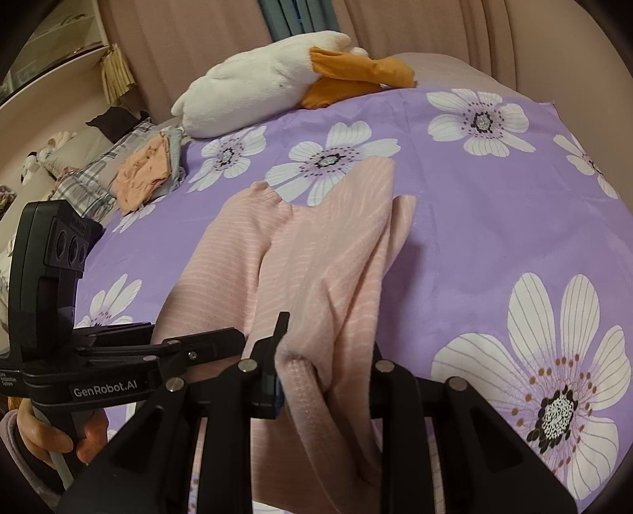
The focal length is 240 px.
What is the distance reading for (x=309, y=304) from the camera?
0.313ft

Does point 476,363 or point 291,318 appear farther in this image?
point 476,363

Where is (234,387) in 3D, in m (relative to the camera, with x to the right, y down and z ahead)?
(-0.027, 0.041, 0.067)

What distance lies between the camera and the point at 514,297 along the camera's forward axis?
0.511 ft

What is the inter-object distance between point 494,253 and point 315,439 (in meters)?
0.223

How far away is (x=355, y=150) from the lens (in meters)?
0.399

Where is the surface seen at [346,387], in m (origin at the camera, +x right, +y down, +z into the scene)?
(0.010, 0.046, 0.077)

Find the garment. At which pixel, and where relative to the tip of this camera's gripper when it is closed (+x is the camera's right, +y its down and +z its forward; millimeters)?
(309, 253), offset (-7, -40, 32)

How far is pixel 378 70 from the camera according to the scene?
0.411m

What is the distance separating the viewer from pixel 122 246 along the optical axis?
453 millimetres

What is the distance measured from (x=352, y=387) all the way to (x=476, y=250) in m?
0.196

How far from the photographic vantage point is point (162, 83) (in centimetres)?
103.2

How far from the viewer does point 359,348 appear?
87 mm

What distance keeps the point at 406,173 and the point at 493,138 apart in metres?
0.230

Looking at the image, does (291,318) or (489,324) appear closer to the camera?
(291,318)

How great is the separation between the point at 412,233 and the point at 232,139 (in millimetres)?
518

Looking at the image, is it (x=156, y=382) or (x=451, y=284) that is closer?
(x=156, y=382)

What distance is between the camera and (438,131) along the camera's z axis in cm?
37.8
